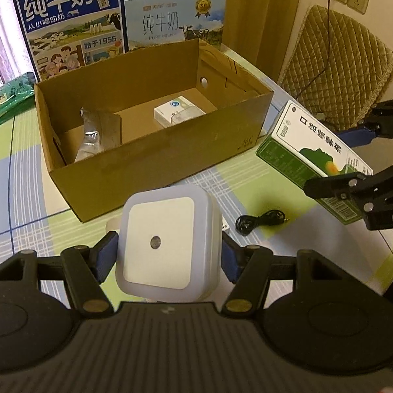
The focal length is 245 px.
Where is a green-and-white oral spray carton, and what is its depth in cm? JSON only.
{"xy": [310, 151], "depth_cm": 17.2}
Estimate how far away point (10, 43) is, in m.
1.012
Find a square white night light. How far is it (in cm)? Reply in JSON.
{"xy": [166, 246], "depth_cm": 12.3}
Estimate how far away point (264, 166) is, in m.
0.415
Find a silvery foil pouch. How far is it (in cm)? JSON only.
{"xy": [91, 141], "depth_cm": 36.4}
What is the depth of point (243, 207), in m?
0.367
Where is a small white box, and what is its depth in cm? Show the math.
Location: (176, 113)
Opposite edges: (154, 118), (194, 104)
Apparent size = √((194 - 154)² + (118 - 104)²) = 42 px
True size ≈ 8.4 cm
Distance from the camera = focal length × true size / apparent size = 245 × 8.4 / 42 = 49.0 cm
